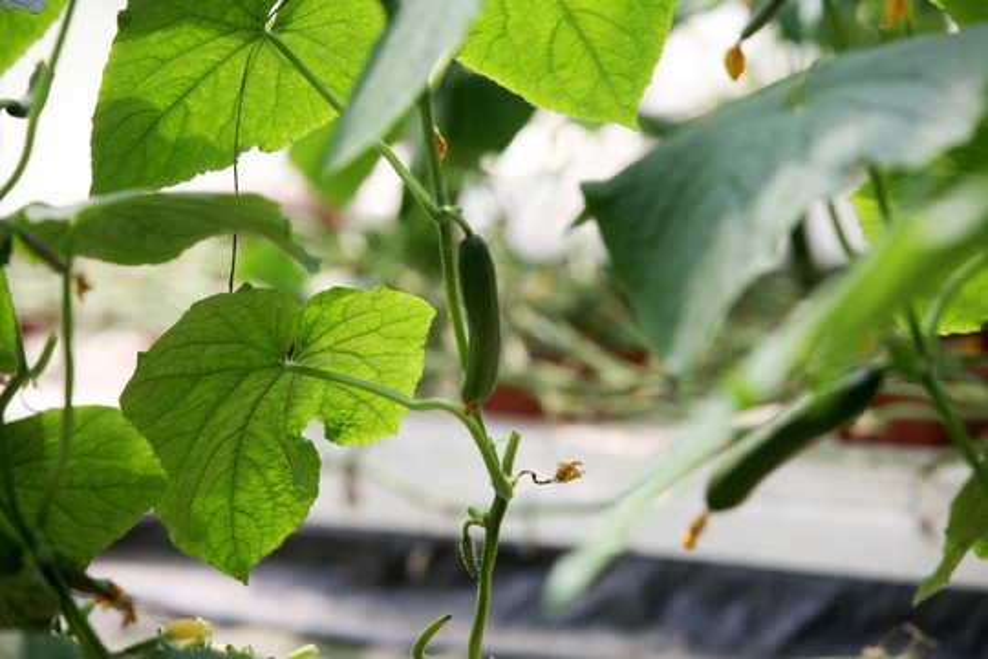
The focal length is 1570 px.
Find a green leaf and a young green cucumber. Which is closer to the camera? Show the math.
Green leaf: pixel (264, 409), depth ≈ 84.8 cm
Young green cucumber: pixel (789, 434), depth ≈ 69.3 cm
Comparison: 69.3 < 84.8
Answer: young green cucumber
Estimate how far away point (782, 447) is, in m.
0.695
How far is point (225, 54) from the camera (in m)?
0.864
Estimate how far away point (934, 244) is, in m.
0.482
